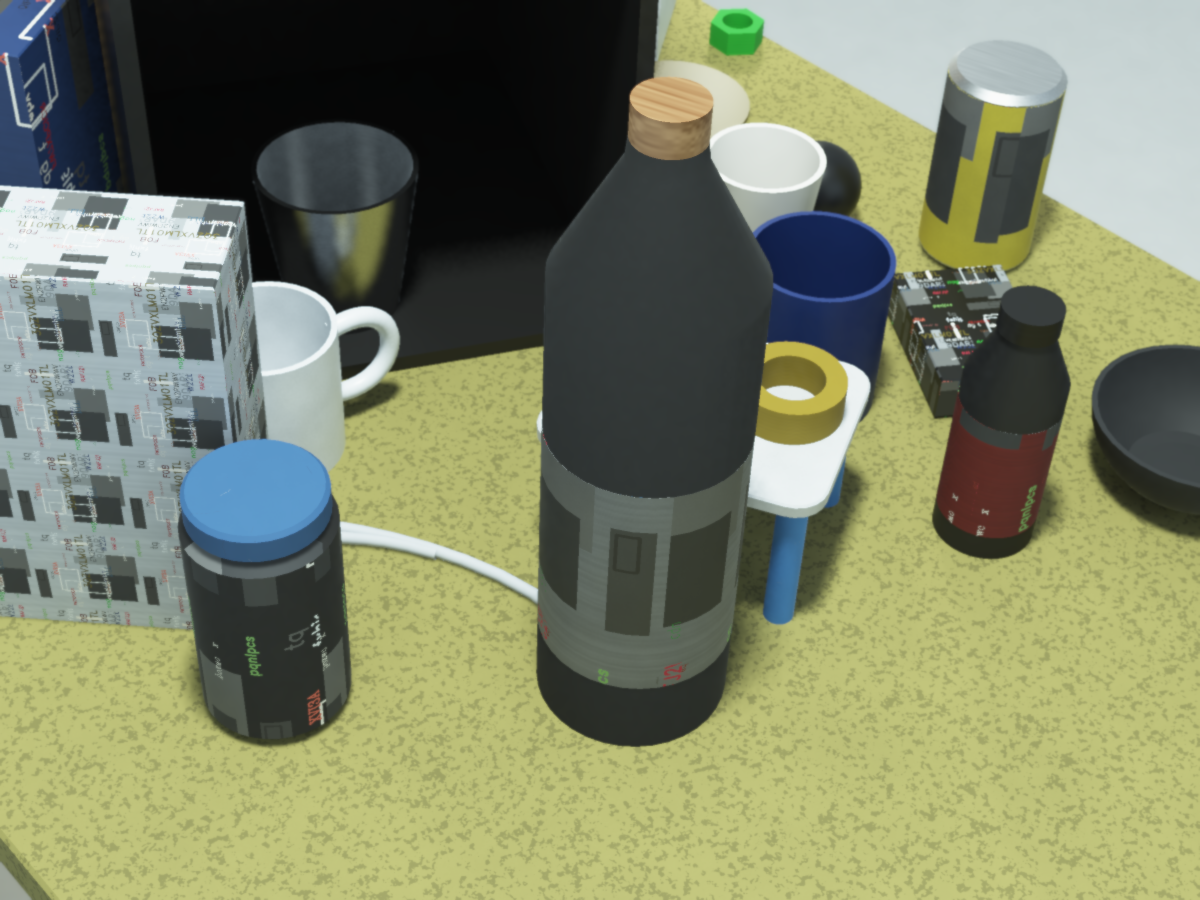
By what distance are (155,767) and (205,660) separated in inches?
2.17

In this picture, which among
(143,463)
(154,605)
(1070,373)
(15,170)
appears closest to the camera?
(143,463)

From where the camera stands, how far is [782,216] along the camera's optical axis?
3.370ft

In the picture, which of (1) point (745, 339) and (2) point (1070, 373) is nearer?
(1) point (745, 339)

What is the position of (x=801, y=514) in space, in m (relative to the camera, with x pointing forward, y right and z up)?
(0.884, 0.091, -0.029)

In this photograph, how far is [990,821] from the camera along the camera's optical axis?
2.809ft

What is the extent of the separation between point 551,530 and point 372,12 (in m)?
0.55

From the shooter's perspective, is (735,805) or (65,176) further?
(65,176)

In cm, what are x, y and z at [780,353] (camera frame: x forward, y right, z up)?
(92.9, 8.6, 4.6)

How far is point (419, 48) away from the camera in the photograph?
4.193 feet

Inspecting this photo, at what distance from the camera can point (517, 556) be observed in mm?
964

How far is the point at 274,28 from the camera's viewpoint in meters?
1.24

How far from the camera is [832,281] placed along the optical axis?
3.464 ft

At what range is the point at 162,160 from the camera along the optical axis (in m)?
1.19

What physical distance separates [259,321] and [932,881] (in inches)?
17.24

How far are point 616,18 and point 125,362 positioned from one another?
33.2cm

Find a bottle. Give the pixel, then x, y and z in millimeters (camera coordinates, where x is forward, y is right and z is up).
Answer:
[648,431], at (751, 19, 7)

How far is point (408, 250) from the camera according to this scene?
44.43 inches
